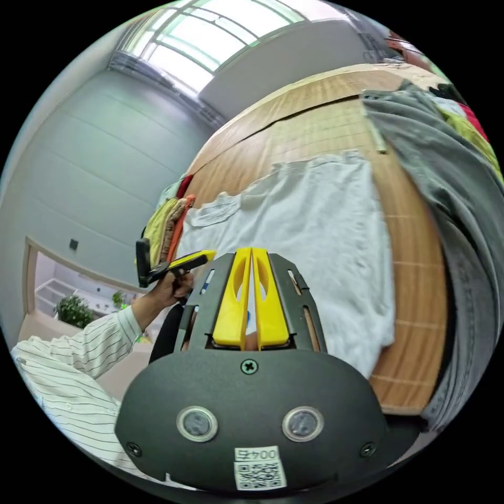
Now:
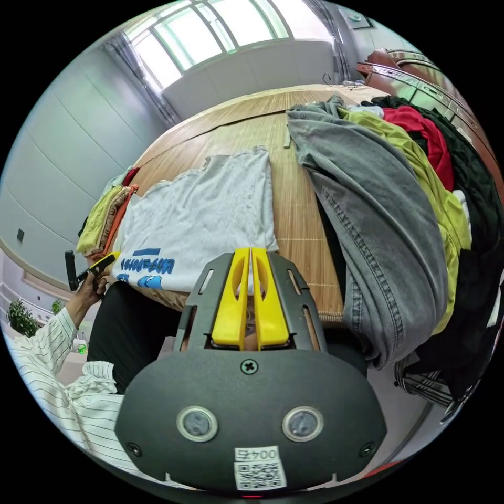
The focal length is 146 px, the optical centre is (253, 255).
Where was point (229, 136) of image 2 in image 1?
[292, 133]
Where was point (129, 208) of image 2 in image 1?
[187, 224]
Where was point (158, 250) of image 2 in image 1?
hidden
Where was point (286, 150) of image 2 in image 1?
[384, 156]
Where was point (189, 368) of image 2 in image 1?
on the gripper
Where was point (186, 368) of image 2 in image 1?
on the gripper
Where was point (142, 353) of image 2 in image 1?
hidden
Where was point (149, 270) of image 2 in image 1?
hidden
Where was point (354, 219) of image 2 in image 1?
out of view
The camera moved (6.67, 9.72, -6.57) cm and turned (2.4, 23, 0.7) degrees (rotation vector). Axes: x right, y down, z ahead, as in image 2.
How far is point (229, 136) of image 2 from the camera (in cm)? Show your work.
Same point in image 1: (292, 133)
Lens distortion: too large to triangulate
Estimated depth ~ 46.3 cm
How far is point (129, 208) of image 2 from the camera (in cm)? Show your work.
Same point in image 1: (187, 224)
Lens distortion: too large to triangulate
Estimated depth ~ 43.9 cm
